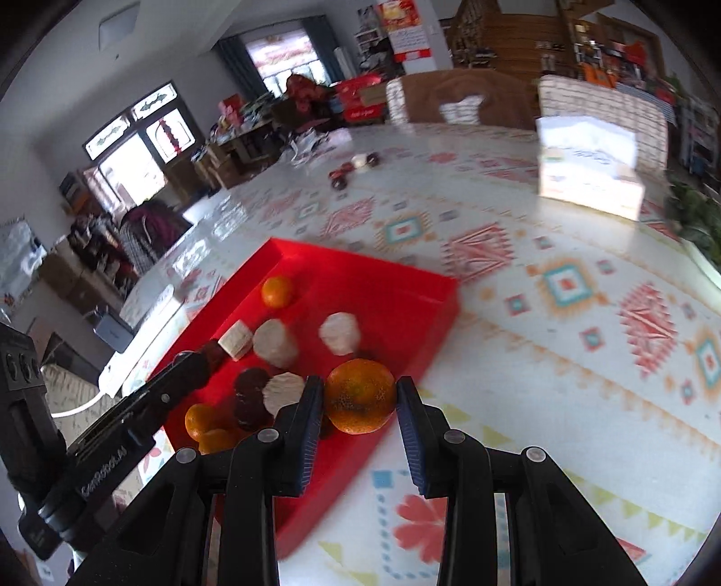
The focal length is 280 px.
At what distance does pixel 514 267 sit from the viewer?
0.712 ft

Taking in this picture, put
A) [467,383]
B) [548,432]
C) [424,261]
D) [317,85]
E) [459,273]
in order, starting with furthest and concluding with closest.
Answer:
1. [317,85]
2. [424,261]
3. [459,273]
4. [467,383]
5. [548,432]

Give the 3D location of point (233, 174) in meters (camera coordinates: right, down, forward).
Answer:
(-1.884, -2.101, 3.590)

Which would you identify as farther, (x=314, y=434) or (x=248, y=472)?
(x=314, y=434)

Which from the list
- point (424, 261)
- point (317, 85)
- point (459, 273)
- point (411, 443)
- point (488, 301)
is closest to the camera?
point (411, 443)

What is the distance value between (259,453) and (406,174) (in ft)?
1.393

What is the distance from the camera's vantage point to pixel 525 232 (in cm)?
23.7

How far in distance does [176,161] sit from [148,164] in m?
0.538

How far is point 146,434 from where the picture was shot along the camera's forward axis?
89mm

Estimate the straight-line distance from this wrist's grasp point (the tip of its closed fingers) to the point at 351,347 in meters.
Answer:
0.083

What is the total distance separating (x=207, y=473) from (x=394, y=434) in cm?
12.9

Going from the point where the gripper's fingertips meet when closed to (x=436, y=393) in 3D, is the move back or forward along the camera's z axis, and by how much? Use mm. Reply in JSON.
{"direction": "forward", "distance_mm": 47}

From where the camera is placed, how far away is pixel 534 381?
15.4cm

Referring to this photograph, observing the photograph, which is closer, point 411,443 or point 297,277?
point 411,443

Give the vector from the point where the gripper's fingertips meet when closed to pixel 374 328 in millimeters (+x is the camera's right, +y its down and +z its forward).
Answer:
(14, -23, 95)

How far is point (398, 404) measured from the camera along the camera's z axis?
0.365ft

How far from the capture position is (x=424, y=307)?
219mm

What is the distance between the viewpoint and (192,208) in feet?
12.377

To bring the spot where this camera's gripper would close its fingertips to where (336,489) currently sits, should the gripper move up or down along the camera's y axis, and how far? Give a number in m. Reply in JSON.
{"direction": "down", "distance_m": 0.071}

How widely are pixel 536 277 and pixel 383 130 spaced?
607mm

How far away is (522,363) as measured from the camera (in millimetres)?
165

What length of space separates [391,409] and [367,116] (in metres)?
2.804

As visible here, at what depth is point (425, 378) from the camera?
18.6 cm

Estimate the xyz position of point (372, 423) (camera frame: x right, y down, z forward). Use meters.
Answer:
(0.007, 0.048, 0.110)

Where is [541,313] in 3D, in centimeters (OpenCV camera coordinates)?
(14.5, 0.2, 18.1)

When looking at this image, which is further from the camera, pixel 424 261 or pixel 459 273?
pixel 424 261

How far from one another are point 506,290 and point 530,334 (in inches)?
1.81
